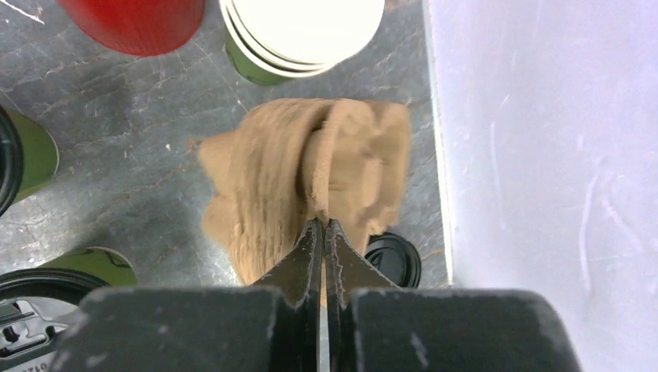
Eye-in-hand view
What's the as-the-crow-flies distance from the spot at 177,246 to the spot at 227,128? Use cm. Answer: 11.4 centimeters.
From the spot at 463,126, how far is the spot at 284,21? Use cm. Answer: 29.3 centimeters.
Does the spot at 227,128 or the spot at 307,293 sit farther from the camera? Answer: The spot at 227,128.
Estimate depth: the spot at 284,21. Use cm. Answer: 17.5 centimeters.
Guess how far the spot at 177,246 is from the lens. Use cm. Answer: 30.0 centimeters.
